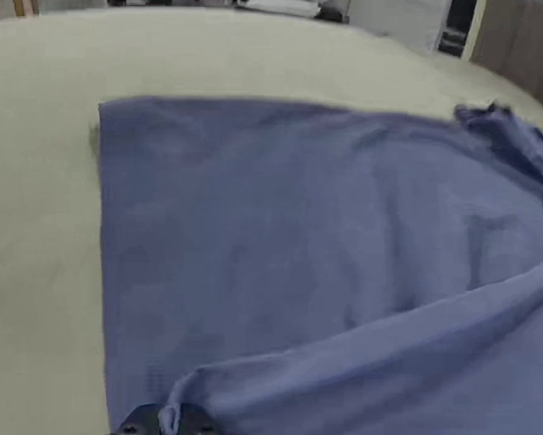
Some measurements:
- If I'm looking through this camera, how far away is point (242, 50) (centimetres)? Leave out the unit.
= 47.1
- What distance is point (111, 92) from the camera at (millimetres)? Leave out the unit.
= 292
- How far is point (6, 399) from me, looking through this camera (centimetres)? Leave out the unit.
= 8.7
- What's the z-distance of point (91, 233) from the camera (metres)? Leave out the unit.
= 0.157
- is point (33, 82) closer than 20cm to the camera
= no
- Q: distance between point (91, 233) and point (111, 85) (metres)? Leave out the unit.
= 0.214
